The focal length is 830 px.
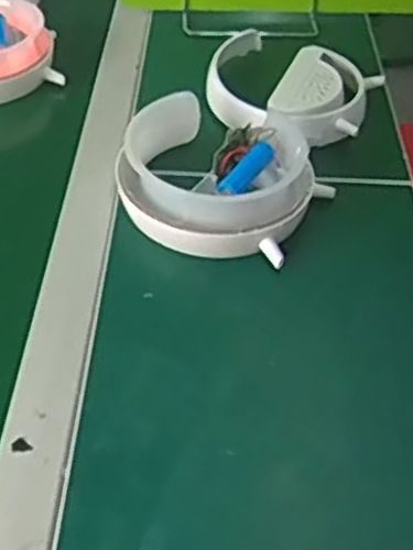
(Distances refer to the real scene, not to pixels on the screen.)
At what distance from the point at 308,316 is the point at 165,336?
0.103 meters

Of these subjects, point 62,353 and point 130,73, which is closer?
point 62,353

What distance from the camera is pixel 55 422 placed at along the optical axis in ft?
1.703

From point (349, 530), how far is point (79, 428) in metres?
0.166

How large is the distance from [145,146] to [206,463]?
0.255 m

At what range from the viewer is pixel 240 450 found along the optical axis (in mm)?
513

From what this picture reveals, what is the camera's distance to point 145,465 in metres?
0.502

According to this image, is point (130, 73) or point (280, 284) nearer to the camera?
point (280, 284)

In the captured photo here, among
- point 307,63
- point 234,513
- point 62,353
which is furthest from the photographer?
point 307,63

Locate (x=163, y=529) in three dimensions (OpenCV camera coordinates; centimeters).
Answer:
(-2.3, 13.7, 47.7)

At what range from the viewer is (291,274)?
0.619 m

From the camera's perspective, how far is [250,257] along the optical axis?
2.053 ft

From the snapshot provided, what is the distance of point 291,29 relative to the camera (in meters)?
0.886

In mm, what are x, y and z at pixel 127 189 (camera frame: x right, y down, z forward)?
(-60, -65, 633)

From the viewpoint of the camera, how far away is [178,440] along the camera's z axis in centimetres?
51.5

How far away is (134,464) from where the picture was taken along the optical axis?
0.502 metres

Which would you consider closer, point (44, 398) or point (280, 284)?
point (44, 398)

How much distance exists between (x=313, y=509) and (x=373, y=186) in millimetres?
303

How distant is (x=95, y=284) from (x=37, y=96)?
29.6 cm

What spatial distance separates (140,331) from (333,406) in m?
0.135

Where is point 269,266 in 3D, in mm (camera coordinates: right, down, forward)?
(46, -7, 617)

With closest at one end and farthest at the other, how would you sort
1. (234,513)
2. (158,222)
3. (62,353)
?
(234,513), (62,353), (158,222)

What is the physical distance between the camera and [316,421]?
53.1 centimetres
